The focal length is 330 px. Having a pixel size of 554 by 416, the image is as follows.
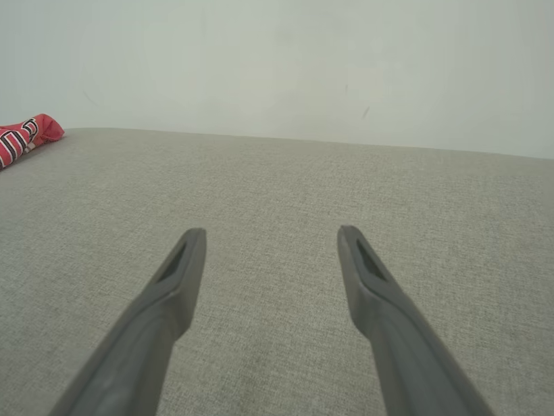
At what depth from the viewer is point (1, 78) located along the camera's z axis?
79.8cm

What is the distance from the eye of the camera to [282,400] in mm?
146

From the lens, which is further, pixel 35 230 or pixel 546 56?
pixel 546 56

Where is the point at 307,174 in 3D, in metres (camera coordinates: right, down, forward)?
(0.030, -0.032, 0.321)

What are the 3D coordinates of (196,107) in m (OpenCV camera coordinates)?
(-0.152, -0.190, 0.642)

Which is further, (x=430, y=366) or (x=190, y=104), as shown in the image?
(x=190, y=104)

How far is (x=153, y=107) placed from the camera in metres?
0.68

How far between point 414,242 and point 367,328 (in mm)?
155

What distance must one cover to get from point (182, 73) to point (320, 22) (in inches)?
10.58

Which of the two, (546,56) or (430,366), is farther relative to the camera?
(546,56)

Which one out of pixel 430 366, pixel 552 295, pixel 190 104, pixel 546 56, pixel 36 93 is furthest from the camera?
pixel 36 93

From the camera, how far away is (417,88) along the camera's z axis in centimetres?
48.7

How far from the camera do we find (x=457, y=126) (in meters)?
0.49

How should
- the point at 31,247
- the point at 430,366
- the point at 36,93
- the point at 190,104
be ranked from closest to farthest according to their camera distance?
the point at 430,366
the point at 31,247
the point at 190,104
the point at 36,93

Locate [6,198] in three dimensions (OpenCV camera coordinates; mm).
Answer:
(-286, -10, 347)

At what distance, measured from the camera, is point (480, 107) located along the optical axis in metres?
0.47

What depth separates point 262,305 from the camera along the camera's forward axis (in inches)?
7.50

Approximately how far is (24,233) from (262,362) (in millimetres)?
254

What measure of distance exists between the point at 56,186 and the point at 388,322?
0.39 meters

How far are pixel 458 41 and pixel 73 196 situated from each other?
506 mm

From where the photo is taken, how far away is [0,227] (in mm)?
300

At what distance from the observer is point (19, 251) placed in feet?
0.87

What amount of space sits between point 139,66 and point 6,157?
0.31 m
